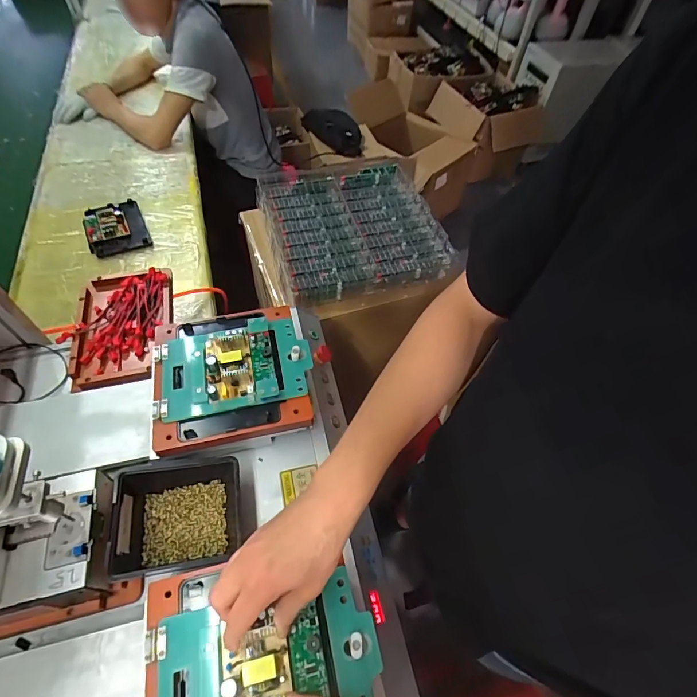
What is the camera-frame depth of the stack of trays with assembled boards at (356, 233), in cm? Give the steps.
Edge pixels: (276, 259), (440, 223)
Physical span across the view ≈ 38.1 cm
Apparent span = √((440 − 276)² + (259 − 223)²) = 168 px
Focal length ≈ 410 px
Depth = focal length × physical span / apparent span = 410 × 38.1 / 168 = 93.0 cm
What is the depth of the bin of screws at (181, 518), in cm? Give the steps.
Edge pixels: (111, 518), (240, 518)
Physical span across the view ≈ 15.4 cm
Apparent span = 240 − 111 = 129 px
Depth = focal length × physical span / apparent span = 410 × 15.4 / 129 = 48.9 cm
